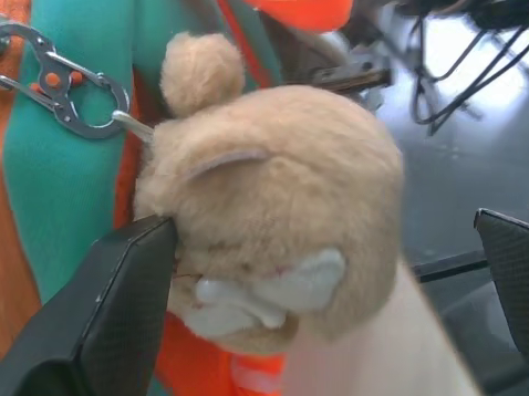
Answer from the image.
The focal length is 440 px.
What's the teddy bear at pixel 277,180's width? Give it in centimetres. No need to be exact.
6 cm.
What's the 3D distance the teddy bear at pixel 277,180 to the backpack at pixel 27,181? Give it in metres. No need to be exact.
0.06 m.
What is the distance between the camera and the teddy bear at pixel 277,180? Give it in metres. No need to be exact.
0.09 m.
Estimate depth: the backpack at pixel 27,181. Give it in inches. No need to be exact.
4 in.
